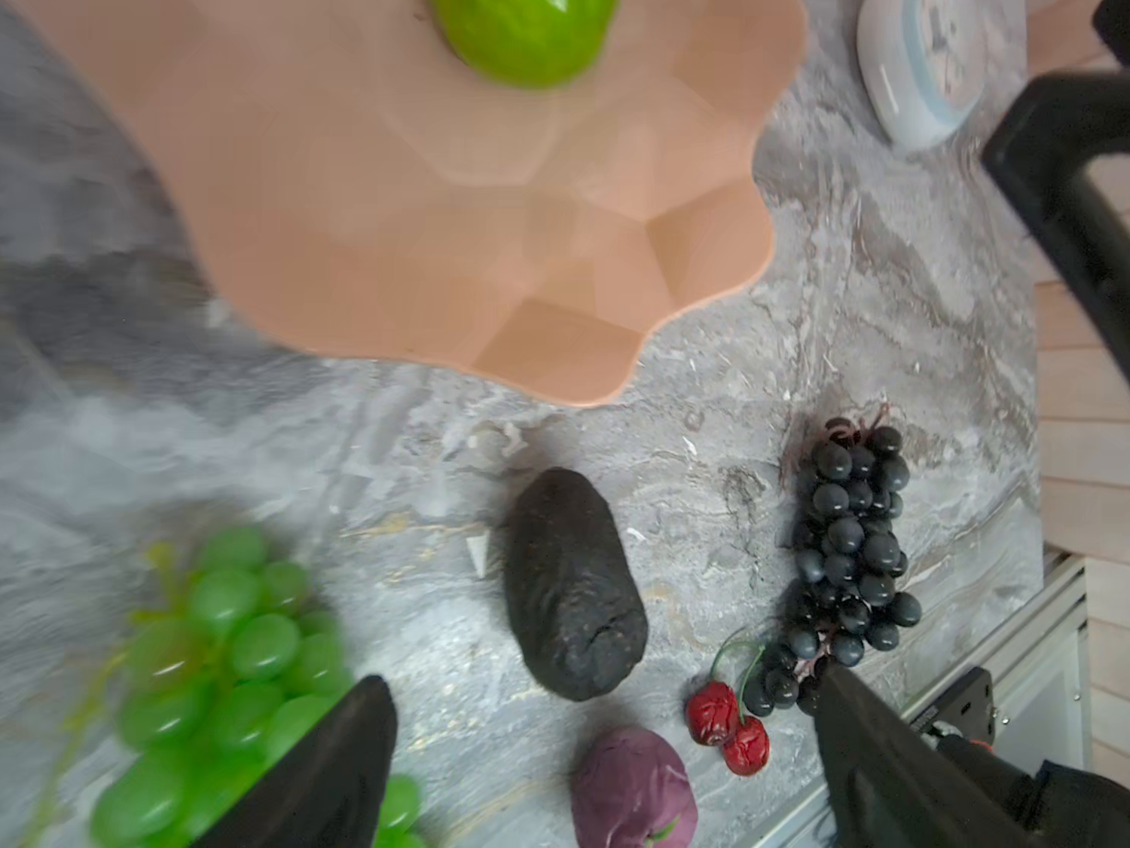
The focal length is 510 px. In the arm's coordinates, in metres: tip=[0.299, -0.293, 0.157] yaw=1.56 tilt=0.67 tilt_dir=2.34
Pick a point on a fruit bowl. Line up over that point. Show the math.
Fruit bowl: at (425, 215)
Where the gripper would land: (444, 528)
Error right in the picture ≈ -0.009 m
Error up in the picture ≈ 0.118 m
Picture right, in the arm's axes = (cos(yaw), sin(yaw)) = (cos(1.56), sin(1.56)) = (0.011, 1.000)
Picture up, in the arm's axes = (-sin(yaw), cos(yaw)) = (-1.000, 0.011)
Move = error right × picture right + error up × picture up = -0.009 × (0.011, 1.000) + 0.118 × (-1.000, 0.011) = (-0.118, -0.008) m
New position = tip + move = (0.299, -0.293) + (-0.118, -0.008) = (0.181, -0.301) m
Distance to move = √((-0.118)² + (-0.008)²) = 0.118 m
Lined up before moving (within 0.02 m)? 0.118 ≥ 0.02, so no
